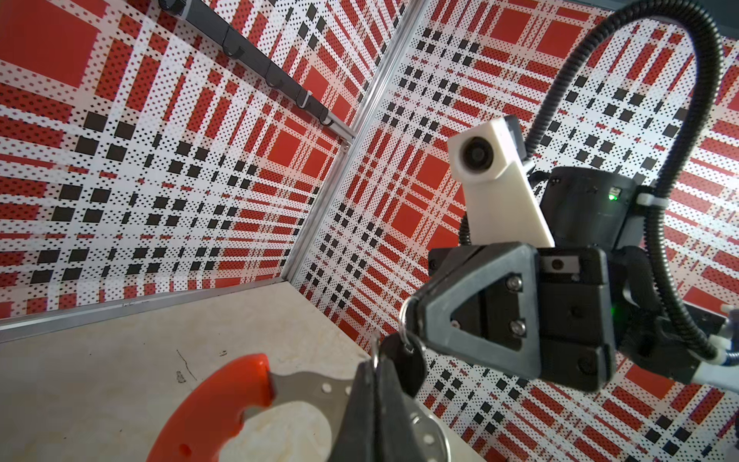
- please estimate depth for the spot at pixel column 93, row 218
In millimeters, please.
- Approximately 395 mm.
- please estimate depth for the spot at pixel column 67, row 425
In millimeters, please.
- Approximately 286 mm.
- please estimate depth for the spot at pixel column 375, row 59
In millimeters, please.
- Approximately 701 mm.
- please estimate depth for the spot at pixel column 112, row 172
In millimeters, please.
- Approximately 383 mm.
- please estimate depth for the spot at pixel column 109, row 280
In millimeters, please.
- Approximately 459 mm.
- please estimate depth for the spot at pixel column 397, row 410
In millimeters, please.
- Approximately 70 mm.
